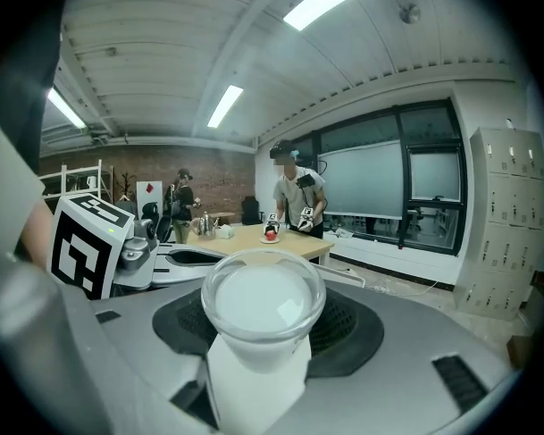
The spot at 256,213 has a depth from the camera of 4.08 m.
The segment joining the spot at 351,233 and the spot at 325,162 has a length of 1.47 m.
The spot at 325,162 sits 2.52 m from the camera.
A straight line from the spot at 364,108 to the spot at 344,123 would be 0.52 m long.
The vector from the spot at 256,213 to the spot at 212,139 has a length of 2.48 m.
Of the spot at 231,218 and the spot at 364,108, the one farther from the camera is the spot at 231,218.
Between the spot at 212,139 and the spot at 344,123, the one lying at greater depth is the spot at 212,139.
